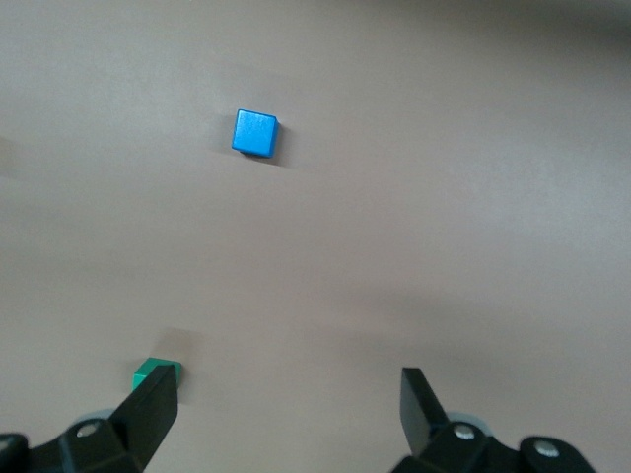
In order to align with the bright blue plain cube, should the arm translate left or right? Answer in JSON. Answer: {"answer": "left"}
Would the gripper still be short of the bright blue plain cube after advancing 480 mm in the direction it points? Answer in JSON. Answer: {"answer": false}
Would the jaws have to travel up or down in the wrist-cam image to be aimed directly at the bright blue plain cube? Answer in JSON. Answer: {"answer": "up"}
